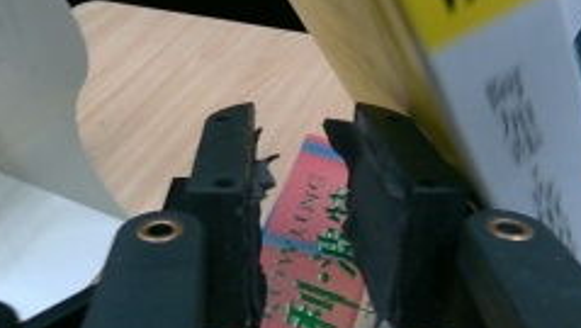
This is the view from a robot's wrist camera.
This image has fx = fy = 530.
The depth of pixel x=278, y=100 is 43.9 cm.
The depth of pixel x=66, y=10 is 23.7 cm.
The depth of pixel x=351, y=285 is 23.7 cm.
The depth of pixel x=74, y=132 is 29.6 cm.
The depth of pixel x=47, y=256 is 31.2 cm.
